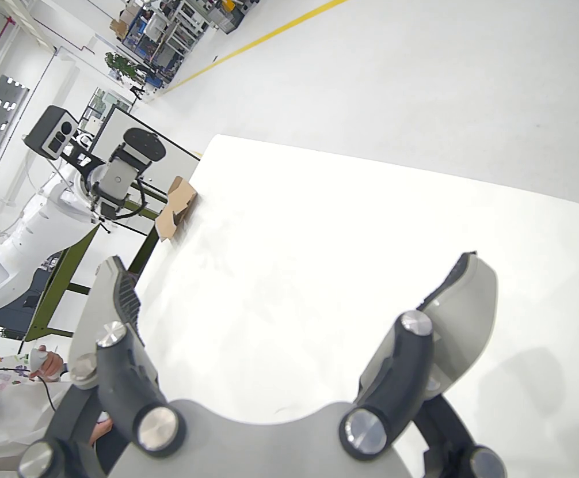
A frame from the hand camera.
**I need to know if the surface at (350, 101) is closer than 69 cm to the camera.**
Nope.

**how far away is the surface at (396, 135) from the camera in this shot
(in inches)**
44.0

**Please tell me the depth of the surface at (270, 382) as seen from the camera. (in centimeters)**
32.6

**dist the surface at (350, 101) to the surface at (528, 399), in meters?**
1.471

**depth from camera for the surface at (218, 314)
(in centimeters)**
45.1

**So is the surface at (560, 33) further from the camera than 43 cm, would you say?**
Yep.

